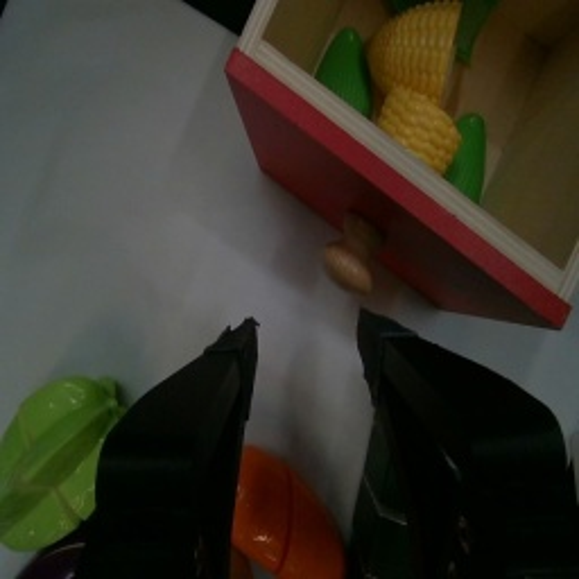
Let me know the depth of the small wooden knob. Give it in centimeters. Roughly is fine. Just the number.
13
Could you estimate how far pixel (x=344, y=437) is from the camera (centimeters)? Roughly is fine. Just the number.
17
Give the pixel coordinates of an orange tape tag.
not in frame
how far away is pixel (x=84, y=247) from the camera in this shot
Give it in centimeters. Roughly is fine. Just the number.
18
